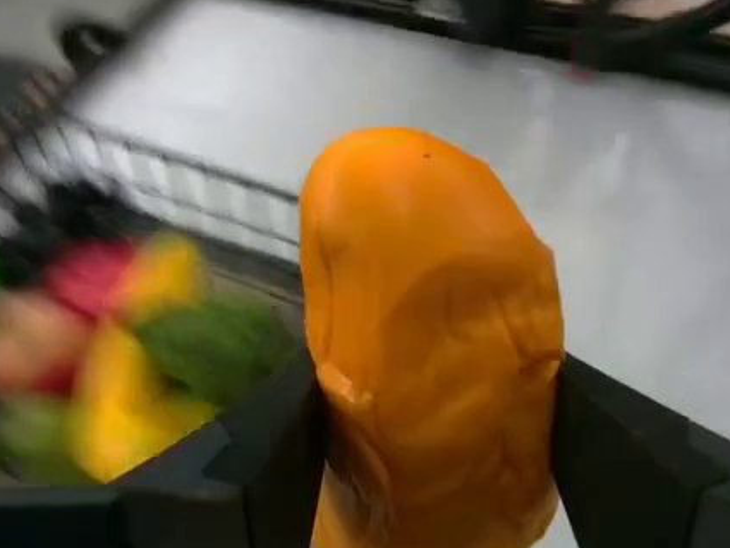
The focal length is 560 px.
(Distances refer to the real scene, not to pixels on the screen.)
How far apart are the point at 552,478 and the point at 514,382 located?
23 mm

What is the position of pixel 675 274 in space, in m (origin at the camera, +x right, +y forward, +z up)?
(0.233, 0.407, 0.000)

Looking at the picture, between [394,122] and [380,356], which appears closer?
[380,356]

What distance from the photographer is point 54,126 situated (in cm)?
50.8

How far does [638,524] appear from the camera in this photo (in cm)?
6.8

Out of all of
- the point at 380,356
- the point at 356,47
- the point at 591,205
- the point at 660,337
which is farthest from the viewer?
the point at 356,47

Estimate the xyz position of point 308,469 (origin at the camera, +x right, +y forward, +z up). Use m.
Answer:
(-0.008, 0.083, -0.029)

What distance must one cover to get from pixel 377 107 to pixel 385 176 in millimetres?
451

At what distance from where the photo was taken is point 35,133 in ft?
1.656

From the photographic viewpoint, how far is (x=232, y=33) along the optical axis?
0.581 metres

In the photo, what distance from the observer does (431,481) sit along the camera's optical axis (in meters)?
0.085

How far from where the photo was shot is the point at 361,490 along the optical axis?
0.089m

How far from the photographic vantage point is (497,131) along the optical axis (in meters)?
0.493

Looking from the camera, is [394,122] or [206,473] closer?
[206,473]

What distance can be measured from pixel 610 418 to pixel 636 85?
0.543 m

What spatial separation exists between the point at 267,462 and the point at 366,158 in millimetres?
47

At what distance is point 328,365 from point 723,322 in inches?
15.53

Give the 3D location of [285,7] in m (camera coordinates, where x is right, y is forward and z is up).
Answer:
(-0.085, 0.605, 0.288)

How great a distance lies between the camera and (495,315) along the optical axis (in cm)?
8.4

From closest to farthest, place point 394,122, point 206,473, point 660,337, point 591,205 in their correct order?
point 206,473, point 660,337, point 591,205, point 394,122

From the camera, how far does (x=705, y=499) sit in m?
0.056

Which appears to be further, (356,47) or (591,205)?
(356,47)

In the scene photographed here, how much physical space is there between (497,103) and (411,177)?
46.7 centimetres
